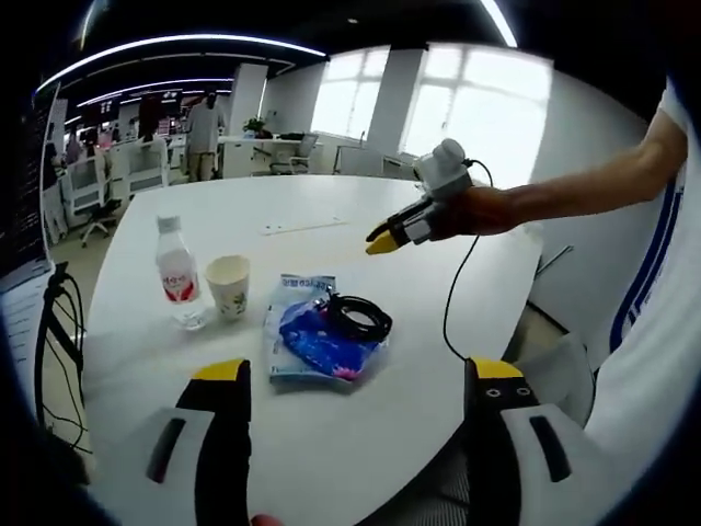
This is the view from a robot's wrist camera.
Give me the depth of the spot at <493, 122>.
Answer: ~1850mm
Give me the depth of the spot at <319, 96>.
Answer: ~3645mm
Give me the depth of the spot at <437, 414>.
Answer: ~254mm
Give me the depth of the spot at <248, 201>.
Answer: ~719mm
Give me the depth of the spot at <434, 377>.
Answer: ~309mm
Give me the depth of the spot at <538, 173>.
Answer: ~1647mm
